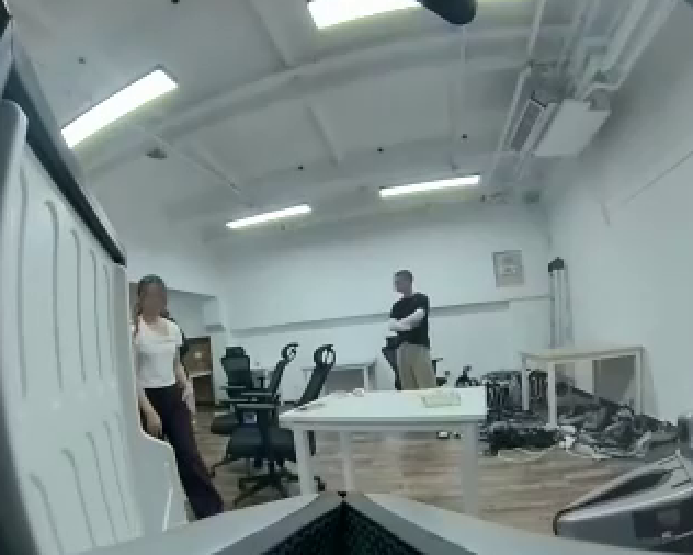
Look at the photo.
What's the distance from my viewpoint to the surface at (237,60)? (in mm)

About 2757 millimeters.

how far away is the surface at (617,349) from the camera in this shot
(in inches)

About 102.9 inches.

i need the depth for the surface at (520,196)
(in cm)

About 496.5 centimeters.

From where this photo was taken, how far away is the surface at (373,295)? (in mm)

About 5205 millimeters.

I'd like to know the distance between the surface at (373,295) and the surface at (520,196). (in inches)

About 111.4 inches.

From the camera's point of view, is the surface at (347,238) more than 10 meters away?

Nope.

